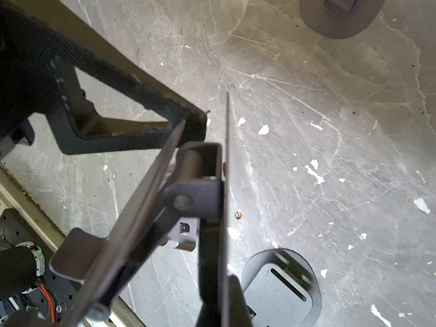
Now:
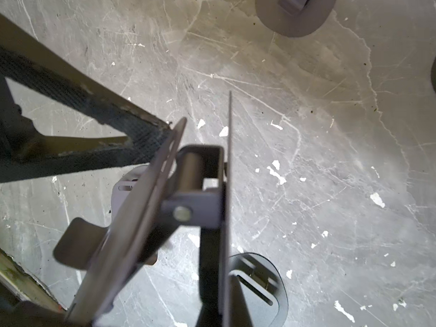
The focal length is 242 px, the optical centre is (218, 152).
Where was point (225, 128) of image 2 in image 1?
[264, 127]
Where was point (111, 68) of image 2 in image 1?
[159, 68]
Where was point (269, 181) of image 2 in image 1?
[307, 180]
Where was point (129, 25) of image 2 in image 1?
[177, 28]
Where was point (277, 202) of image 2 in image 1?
[314, 201]
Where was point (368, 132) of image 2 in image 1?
[414, 135]
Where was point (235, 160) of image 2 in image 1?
[272, 158]
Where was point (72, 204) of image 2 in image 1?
[120, 191]
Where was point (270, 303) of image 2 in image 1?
[303, 299]
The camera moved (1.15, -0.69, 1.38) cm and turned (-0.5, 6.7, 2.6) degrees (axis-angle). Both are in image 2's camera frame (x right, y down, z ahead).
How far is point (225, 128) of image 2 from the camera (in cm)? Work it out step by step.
Match in image 1: (264, 127)
Lens distortion: small
Without the rotation = (264, 127) rotated by (0.5, -6.7, -2.6) degrees = (234, 124)
Shift in x = 234 - 225 = 9 px, too small to triangulate
Depth by eye ≈ 27.5 cm
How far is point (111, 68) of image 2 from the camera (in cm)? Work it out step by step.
Match in image 1: (159, 68)
Lens distortion: small, but non-square pixels can throw off triangulation
Depth by eye ≈ 31.3 cm
